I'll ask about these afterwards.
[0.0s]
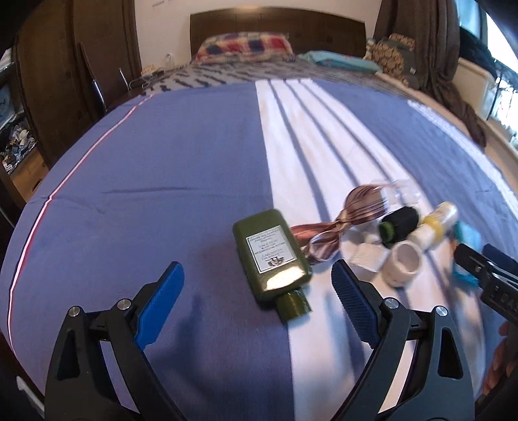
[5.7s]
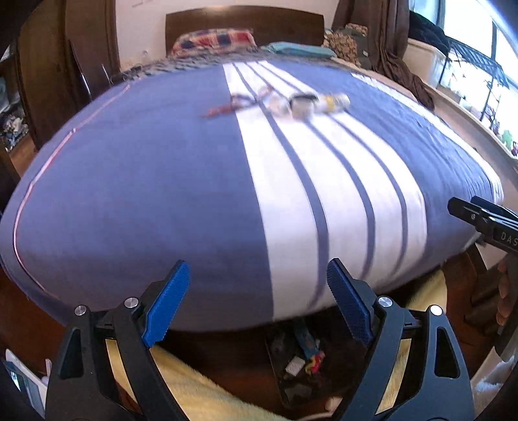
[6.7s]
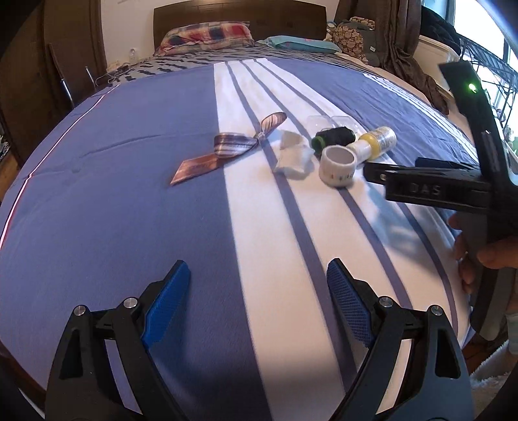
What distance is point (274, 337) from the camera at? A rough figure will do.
Point (274, 337) has a depth from the camera of 93 mm.
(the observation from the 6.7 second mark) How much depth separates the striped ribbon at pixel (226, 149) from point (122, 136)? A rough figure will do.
The distance from the camera to point (122, 136) exceeds that to the striped ribbon at pixel (226, 149) by 54 mm.
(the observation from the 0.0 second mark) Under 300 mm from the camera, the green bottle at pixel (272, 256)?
yep
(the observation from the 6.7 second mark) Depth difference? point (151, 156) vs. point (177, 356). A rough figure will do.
Measured from the camera, point (151, 156) sits behind point (177, 356) by 112 mm.
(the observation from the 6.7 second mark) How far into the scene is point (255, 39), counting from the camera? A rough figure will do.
Judging by eye, point (255, 39) is 1190 mm from the camera.
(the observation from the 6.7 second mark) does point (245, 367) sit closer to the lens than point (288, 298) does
yep
